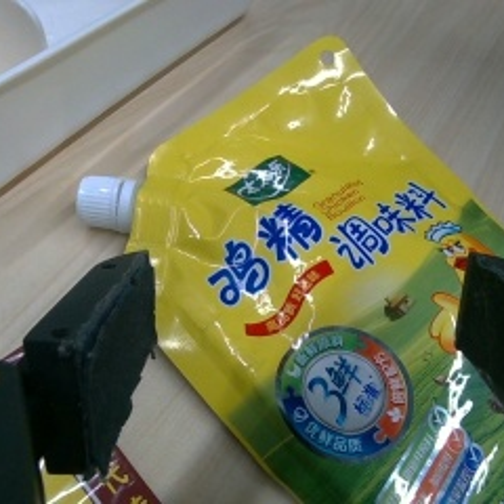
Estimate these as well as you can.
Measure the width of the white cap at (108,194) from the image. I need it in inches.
0.8 in.
